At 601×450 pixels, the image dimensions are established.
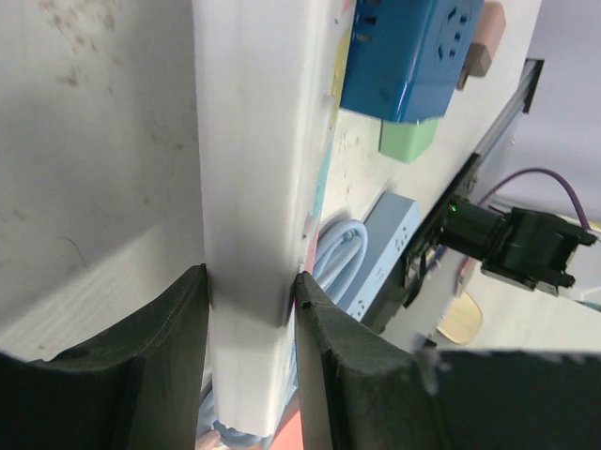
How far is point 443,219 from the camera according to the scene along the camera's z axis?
51.1cm

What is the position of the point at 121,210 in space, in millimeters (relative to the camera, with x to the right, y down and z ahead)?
(-65, -5, 143)

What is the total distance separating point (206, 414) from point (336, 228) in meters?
0.14

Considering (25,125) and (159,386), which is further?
(25,125)

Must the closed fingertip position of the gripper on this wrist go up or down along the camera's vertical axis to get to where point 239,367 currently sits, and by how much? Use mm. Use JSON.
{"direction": "down", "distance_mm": 37}

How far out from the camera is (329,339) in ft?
0.27

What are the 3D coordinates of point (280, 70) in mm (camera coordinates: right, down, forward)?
(-5, -34, 91)

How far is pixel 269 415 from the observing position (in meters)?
0.18

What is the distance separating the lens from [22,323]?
0.13m

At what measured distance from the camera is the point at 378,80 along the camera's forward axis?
164mm

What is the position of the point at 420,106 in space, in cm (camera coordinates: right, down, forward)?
(5.0, -5.0, 17.5)

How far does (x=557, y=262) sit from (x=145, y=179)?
1.440ft

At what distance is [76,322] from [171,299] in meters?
0.07

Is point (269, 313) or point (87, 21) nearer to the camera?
point (87, 21)

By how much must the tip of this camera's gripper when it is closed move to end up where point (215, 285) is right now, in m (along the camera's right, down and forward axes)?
(-0.010, 0.002, -0.014)

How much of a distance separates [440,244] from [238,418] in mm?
411

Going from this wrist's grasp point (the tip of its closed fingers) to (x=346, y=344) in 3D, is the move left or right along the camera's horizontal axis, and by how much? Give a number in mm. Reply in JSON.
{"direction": "right", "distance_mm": 27}

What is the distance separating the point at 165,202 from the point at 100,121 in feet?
0.14

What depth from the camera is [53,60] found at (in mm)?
105

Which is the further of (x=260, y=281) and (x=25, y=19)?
(x=260, y=281)

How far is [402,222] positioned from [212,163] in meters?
0.25

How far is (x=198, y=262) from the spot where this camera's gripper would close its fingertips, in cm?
5.1

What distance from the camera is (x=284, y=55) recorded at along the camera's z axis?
89mm

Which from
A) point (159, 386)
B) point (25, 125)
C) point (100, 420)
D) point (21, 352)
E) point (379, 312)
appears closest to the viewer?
point (100, 420)

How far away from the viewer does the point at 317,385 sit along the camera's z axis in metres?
0.07

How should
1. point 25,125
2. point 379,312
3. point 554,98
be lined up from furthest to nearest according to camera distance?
point 554,98, point 379,312, point 25,125

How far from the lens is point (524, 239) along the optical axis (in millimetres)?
459
